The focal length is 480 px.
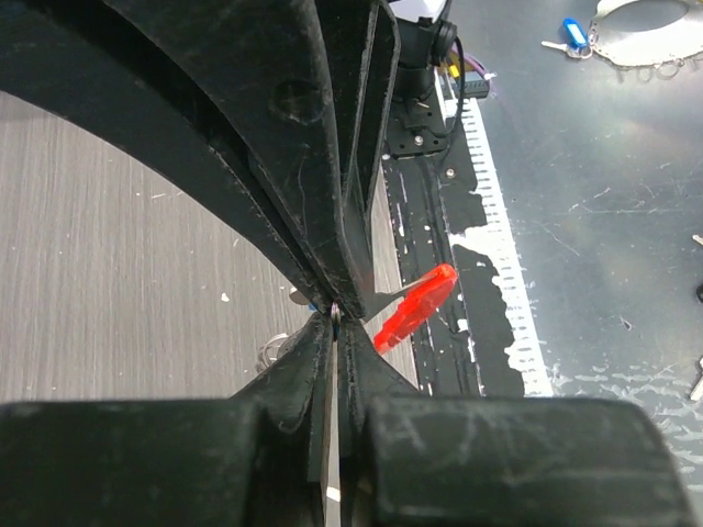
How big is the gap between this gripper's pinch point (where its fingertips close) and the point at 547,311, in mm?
407

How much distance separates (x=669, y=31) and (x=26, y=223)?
2.725ft

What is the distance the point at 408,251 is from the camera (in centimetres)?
52.2

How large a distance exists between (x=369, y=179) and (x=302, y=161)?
2.05 inches

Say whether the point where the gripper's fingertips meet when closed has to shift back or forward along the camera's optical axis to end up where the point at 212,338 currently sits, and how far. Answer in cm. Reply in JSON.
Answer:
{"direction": "forward", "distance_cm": 34.5}

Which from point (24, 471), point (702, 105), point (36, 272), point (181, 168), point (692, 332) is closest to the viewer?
point (24, 471)

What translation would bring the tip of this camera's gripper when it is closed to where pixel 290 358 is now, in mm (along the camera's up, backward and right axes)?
(-2, 44, -7)

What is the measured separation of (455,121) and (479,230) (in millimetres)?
137

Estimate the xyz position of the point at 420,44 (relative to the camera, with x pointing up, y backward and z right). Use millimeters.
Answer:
(219, -476, 68)

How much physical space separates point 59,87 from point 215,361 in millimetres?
451

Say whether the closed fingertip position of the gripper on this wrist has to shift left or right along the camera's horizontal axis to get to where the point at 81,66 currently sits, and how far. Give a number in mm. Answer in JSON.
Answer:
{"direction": "left", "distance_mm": 29}

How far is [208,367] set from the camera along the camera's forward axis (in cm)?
48.5

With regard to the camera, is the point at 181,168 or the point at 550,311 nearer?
the point at 181,168

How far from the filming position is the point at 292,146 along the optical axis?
8.2cm

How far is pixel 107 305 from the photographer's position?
50.9 cm

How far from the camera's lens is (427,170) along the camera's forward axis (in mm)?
555

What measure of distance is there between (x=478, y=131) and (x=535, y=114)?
74 mm

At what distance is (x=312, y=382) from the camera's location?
0.298 ft

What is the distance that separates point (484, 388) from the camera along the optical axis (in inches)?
18.53

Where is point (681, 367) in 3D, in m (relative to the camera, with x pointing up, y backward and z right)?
(-0.103, -0.474, 0.328)

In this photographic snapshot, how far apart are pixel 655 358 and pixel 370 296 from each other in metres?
0.458

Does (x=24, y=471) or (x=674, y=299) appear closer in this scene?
(x=24, y=471)

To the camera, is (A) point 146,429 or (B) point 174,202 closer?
(A) point 146,429

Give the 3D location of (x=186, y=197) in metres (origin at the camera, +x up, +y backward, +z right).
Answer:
(0.078, -0.551, -0.194)

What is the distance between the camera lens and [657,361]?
47.6cm

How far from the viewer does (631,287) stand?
0.503 meters

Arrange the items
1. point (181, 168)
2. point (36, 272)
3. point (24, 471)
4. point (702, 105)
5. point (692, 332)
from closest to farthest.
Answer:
1. point (24, 471)
2. point (181, 168)
3. point (692, 332)
4. point (36, 272)
5. point (702, 105)
